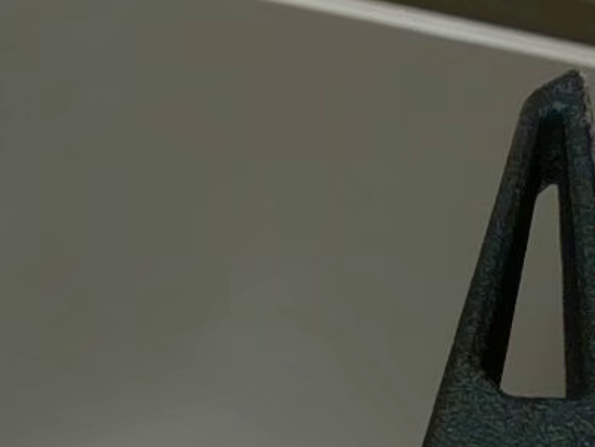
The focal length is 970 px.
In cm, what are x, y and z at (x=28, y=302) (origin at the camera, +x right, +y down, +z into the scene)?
(-13.5, 3.9, 55.1)

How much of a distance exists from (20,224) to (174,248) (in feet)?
0.249

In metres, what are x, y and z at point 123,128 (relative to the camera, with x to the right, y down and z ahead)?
(-0.064, -0.037, 0.393)

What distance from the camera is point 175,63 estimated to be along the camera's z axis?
34.9cm

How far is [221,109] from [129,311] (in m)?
0.194

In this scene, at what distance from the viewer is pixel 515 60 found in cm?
29.6

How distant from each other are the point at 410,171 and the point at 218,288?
0.489 feet

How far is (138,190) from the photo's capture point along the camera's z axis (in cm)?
42.9

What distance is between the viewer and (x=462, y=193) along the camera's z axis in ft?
1.179

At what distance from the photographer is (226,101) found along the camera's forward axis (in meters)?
0.360

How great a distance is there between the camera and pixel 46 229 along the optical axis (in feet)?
1.577

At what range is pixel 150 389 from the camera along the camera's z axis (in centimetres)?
60.9

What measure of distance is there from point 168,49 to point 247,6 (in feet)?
0.134

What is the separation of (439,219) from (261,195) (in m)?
0.074

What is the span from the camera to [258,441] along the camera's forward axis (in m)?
0.630

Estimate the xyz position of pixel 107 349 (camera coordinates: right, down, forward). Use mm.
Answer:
(-100, 68, 578)

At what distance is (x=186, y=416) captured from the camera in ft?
2.068

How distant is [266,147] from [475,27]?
4.18 inches
